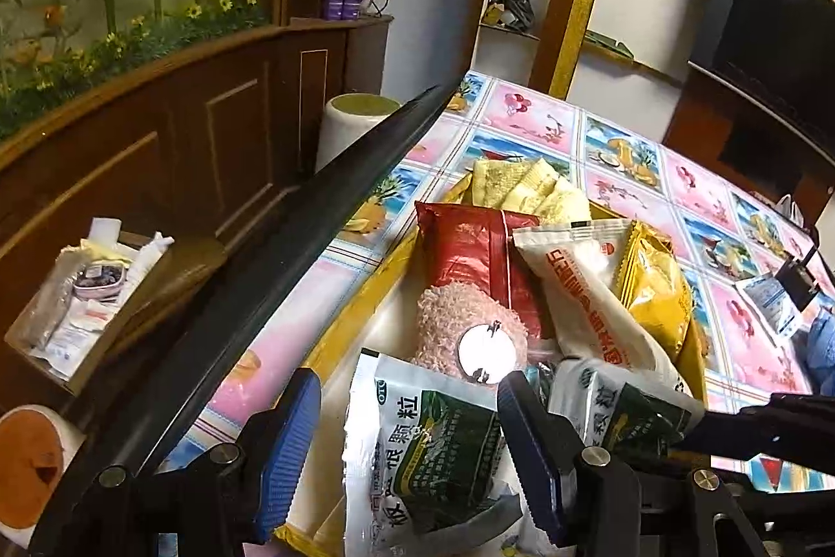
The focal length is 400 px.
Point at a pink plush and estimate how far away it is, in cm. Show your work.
Position in the image: (464, 320)
Endpoints: (418, 327), (527, 340)
Span in the image = √((527 − 418)² + (340 − 327)²) = 110 px
Physical span ≈ 4.5 cm
Distance from the camera = focal length × physical span / span in the image = 400 × 4.5 / 110 = 16.4 cm
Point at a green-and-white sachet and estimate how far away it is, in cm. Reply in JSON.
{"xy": [425, 456], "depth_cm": 12.4}
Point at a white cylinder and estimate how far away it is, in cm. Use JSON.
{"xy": [357, 120], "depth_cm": 111.7}
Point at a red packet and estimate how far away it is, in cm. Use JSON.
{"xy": [470, 249], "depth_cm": 22.3}
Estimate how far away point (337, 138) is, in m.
1.18
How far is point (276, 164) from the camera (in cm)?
134.5
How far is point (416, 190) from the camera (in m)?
0.35
